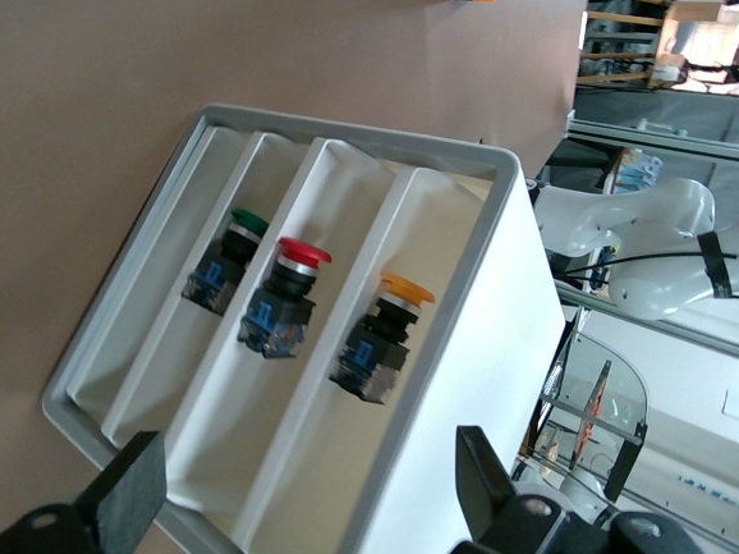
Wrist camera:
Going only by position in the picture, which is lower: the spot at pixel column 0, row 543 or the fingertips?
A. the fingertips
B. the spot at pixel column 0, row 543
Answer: B
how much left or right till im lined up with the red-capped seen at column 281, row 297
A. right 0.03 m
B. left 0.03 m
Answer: B
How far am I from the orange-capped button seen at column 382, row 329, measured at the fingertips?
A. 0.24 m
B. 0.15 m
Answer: B
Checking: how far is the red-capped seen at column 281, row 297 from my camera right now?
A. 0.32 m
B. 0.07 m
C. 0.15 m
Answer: A
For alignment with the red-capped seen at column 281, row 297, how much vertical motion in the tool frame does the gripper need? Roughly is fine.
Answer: Up 0.02 m.
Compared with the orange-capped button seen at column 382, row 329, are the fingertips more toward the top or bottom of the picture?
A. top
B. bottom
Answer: B
